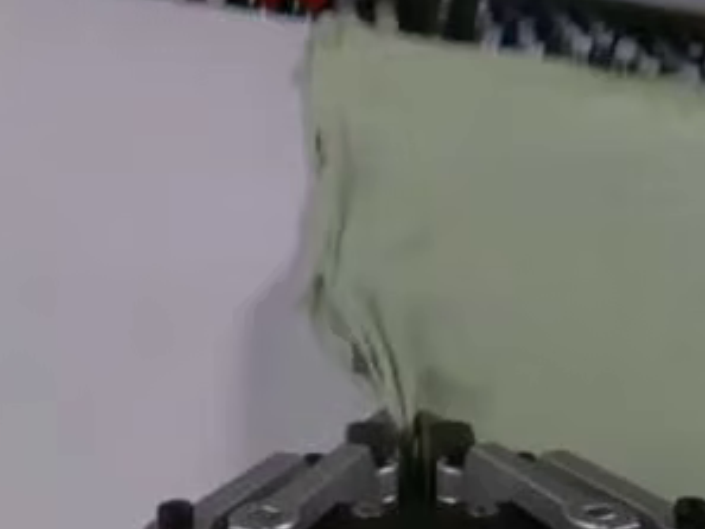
Q: How far is the point at 217,259 from the point at 494,34? (Unit: meters) Number only.
A: 1.176
Q: Say whether the point at 124,499 sits closer to the lens than the point at 513,233 does.
A: yes
Q: Work out how far the point at 217,259 is from the camera's viewpoint. (Unit: meters) Number only.
A: 0.351
Q: In terms of depth, which comes first from the camera: the point at 556,41 or the point at 77,212?
A: point at 77,212
Q: What's the z-distance of the point at 186,153 from the camera? (Unit: meters) Number only.
A: 0.421
Q: Tell me how far into the scene the point at 494,34 sits, measured from the camera. (Unit: meters) Number only.
A: 1.404
